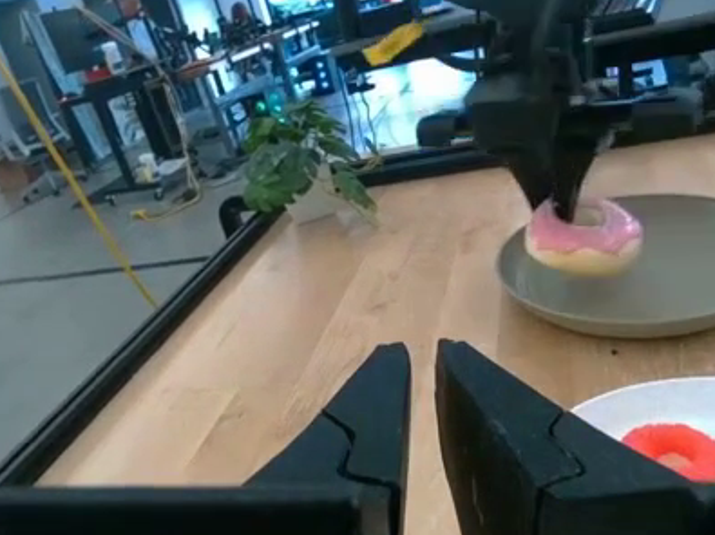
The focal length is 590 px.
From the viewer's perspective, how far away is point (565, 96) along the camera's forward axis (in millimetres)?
350

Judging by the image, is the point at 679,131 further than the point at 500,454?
Yes

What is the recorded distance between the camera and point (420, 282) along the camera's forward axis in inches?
20.40

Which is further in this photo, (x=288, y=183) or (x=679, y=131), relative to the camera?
(x=288, y=183)

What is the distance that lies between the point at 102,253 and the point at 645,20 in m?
2.993

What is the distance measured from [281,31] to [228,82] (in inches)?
20.18

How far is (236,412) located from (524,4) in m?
0.317

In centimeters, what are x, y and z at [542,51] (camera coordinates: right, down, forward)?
(10.4, -12.2, 32.6)

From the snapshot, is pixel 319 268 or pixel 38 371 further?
pixel 38 371

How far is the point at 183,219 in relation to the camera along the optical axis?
11.382 feet

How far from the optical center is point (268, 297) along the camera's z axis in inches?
22.49

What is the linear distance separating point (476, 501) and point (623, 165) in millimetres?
647

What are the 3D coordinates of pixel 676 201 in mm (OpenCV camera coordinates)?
(263, -55, 478)

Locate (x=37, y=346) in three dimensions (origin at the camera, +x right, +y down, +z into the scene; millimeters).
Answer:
(-1353, 332, 2476)

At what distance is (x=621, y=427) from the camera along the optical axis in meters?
0.302

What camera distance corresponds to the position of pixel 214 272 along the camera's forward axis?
643 millimetres

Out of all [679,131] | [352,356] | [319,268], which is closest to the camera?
[679,131]

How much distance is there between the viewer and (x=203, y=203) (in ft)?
11.918

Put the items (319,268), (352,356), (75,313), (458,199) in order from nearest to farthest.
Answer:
(352,356) → (319,268) → (458,199) → (75,313)

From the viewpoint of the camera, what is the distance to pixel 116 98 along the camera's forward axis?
13.413 feet

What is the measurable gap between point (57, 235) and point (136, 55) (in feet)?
4.412

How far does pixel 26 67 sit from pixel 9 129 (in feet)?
2.641

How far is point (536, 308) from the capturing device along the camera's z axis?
39.7 cm
